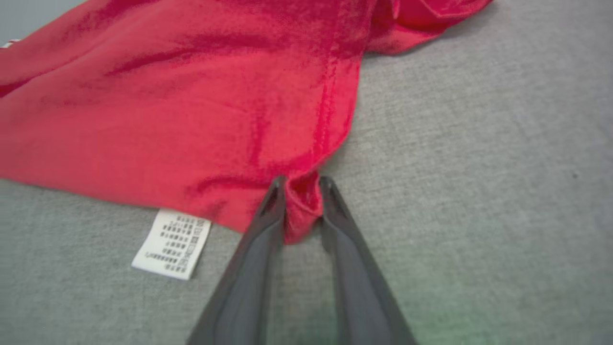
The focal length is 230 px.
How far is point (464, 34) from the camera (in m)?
0.115
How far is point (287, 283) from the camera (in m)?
0.080
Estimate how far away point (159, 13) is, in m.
0.114
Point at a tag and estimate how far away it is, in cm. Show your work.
Location: (171, 244)
Edge pixels: (161, 274), (181, 213)
Span in the image = sqrt((181 - 161)^2 + (274 - 213)^2) = 64 px
Actual span: about 2.4 cm
Depth = focal length * actual span / span in the image = 230 * 2.4 / 64 = 8.6 cm
